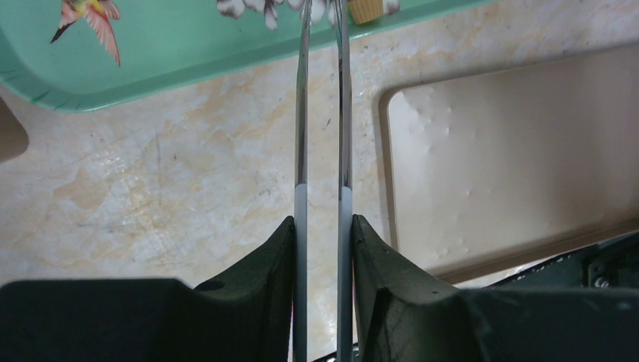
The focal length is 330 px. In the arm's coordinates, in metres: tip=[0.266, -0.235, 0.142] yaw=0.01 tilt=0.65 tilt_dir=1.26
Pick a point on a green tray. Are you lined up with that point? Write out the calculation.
Green tray: pixel (184, 45)
Where the gripper would land, going straight down: (289, 166)
Error right in the picture: about -0.071 m
Error up in the picture: about 0.090 m
Picture right, in the arm's axes = (cos(yaw), sin(yaw)) = (cos(0.01), sin(0.01)) = (1.000, 0.010)
Picture up, in the arm's axes = (-sin(yaw), cos(yaw)) = (-0.010, 1.000)
Move = error right * picture right + error up * picture up = -0.071 * (1.000, 0.010) + 0.090 * (-0.010, 1.000) = (-0.072, 0.089) m
New position = tip + move = (0.266, -0.235) + (-0.072, 0.089) = (0.194, -0.146) m
Distance to move = sqrt((-0.072)^2 + 0.089^2) = 0.114 m
Lined up (within 0.02 m)? 0.114 >= 0.02, so no
